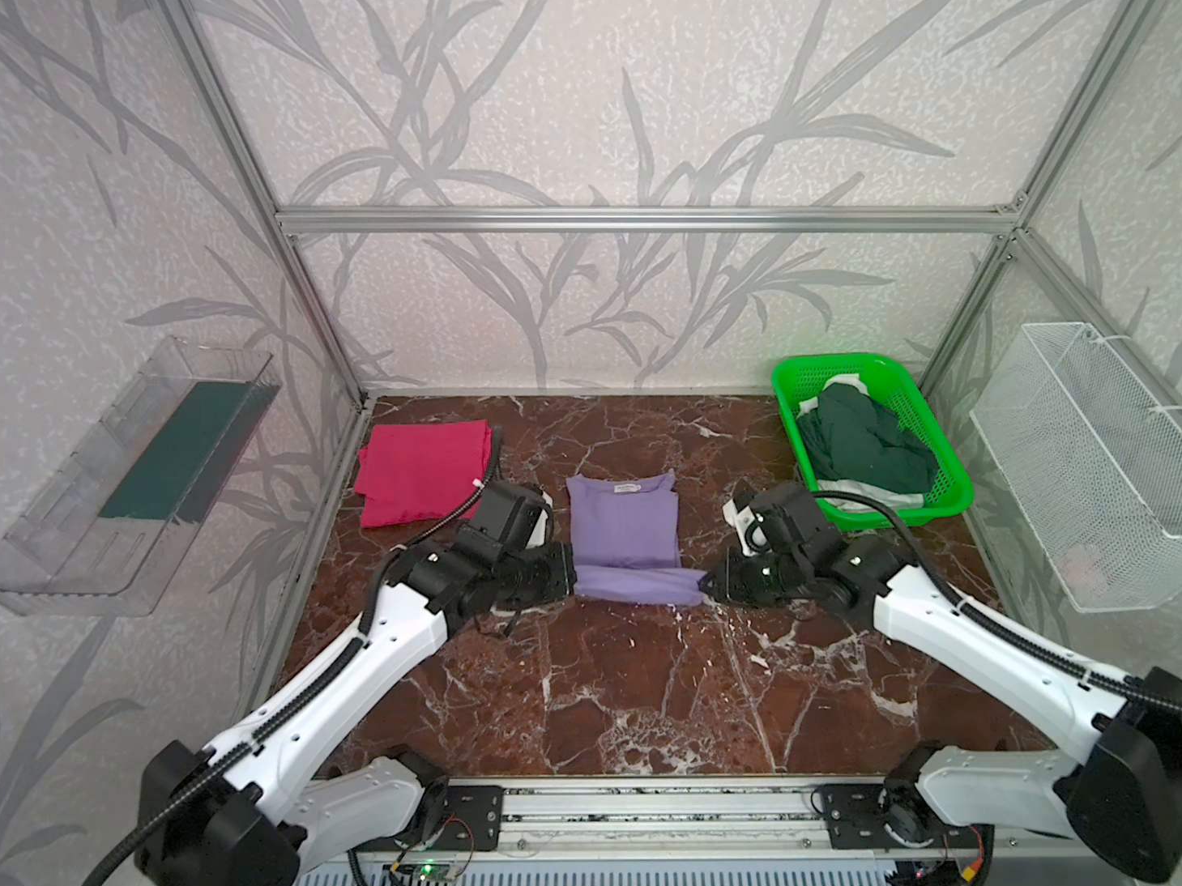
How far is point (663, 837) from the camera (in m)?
0.740
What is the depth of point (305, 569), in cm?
102.7
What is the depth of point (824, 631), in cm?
91.4
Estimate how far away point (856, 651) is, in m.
0.896
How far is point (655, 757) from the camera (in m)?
0.803
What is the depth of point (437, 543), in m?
0.566
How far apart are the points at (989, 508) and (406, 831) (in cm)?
105.4
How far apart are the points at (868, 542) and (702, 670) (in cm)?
38.8
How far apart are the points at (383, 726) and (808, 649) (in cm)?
62.2
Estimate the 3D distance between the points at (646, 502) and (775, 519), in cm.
43.7
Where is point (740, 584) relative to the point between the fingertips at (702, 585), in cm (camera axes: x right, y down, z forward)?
3.2, -2.3, -9.6
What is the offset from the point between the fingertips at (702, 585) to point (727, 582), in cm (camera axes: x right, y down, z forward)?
1.4, -2.7, -10.5
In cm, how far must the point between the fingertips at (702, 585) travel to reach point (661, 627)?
15.1
